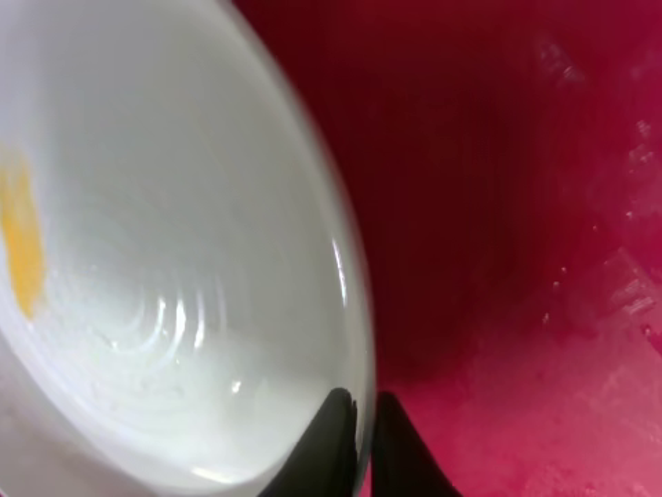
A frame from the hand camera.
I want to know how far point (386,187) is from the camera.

about 9.2 cm

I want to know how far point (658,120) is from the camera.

about 6.8 cm

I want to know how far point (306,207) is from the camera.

about 9.3 cm

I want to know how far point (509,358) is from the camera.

about 9.0 cm

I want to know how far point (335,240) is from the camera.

about 9.4 cm

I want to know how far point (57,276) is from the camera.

about 13.5 cm

